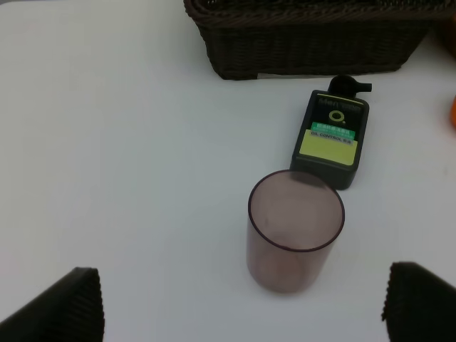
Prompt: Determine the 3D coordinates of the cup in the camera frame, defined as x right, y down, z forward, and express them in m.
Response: (0.054, 0.032, 0.361)

